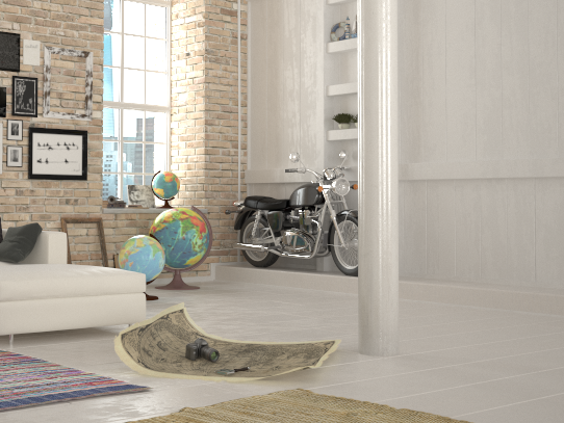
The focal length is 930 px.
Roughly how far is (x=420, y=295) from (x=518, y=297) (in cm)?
100

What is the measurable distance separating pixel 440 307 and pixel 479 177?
135 centimetres

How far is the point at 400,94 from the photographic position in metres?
9.75

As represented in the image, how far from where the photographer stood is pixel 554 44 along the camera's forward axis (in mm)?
8559

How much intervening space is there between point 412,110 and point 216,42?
8.78 feet

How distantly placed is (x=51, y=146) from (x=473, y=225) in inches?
168

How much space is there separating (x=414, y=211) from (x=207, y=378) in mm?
5218

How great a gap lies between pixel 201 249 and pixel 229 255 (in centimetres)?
143

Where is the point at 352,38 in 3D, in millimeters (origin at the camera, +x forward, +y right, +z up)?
(10024, 740, 1845)

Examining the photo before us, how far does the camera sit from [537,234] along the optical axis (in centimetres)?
870

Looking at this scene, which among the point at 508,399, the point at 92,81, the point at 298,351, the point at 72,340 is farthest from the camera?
the point at 92,81

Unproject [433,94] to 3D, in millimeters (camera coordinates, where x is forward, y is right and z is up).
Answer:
(9461, 1484, 1172)

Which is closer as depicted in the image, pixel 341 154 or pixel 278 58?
pixel 341 154

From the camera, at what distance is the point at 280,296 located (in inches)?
361

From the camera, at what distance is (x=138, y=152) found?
11040 mm

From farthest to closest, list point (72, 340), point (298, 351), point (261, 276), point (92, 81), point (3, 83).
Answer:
1. point (261, 276)
2. point (92, 81)
3. point (3, 83)
4. point (72, 340)
5. point (298, 351)

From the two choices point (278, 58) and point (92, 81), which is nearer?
point (92, 81)

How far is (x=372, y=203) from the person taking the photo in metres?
5.68

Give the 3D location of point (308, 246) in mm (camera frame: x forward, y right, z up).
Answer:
(10005, 270, -372)

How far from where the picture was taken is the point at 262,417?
393 cm

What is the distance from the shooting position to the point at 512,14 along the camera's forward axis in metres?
8.84

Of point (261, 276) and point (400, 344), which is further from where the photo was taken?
point (261, 276)

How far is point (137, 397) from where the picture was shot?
4.27 meters
